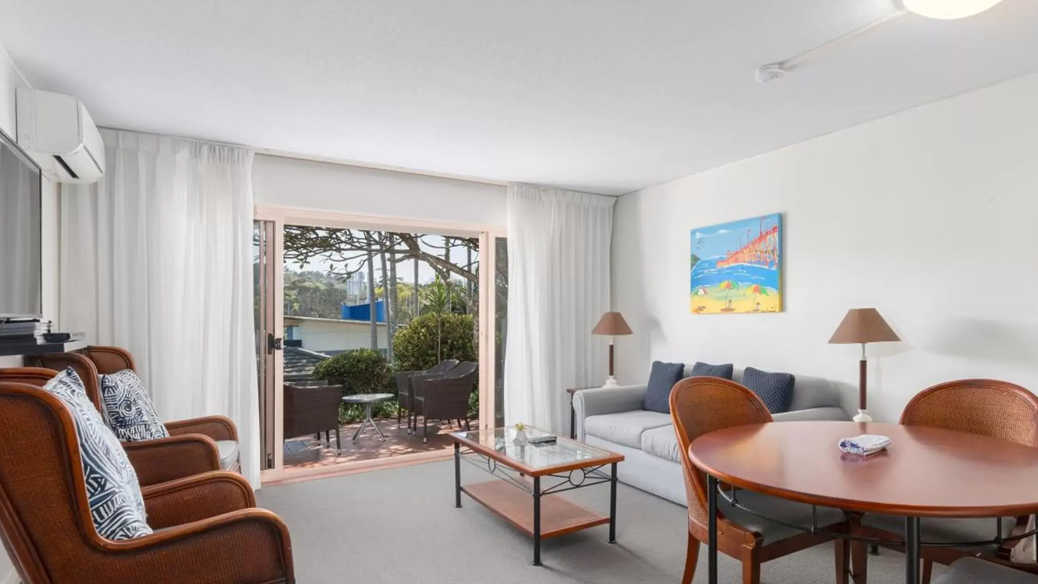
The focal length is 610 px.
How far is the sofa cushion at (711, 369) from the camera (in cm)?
449.6
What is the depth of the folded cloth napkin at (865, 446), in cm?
199.1
